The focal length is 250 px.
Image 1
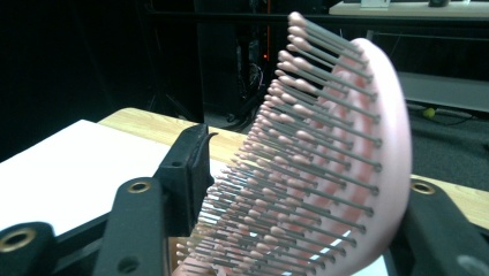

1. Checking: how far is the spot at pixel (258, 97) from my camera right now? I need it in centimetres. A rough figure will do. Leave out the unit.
179
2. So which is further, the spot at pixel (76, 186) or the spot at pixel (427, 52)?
spot at pixel (427, 52)
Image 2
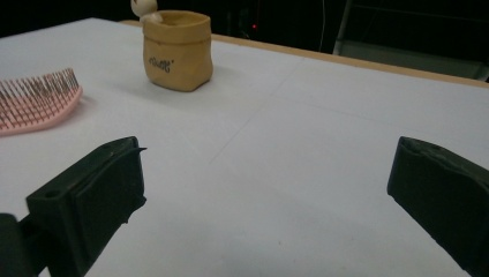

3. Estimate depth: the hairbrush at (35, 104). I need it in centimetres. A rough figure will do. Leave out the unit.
25
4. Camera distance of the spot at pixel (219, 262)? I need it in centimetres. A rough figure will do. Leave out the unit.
14
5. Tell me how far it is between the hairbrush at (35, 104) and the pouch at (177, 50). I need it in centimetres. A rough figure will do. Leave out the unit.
15
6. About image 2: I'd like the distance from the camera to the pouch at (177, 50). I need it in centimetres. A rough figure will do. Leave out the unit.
27
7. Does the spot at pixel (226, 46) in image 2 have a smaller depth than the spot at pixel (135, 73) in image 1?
yes
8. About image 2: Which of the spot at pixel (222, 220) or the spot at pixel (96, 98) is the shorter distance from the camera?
spot at pixel (222, 220)
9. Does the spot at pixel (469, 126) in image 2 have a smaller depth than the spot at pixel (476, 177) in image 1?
yes
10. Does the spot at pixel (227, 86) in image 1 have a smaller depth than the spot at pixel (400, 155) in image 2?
no
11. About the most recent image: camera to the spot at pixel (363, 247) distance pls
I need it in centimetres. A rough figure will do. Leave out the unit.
15
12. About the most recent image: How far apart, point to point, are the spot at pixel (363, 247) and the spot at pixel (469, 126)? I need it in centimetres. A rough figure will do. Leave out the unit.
21
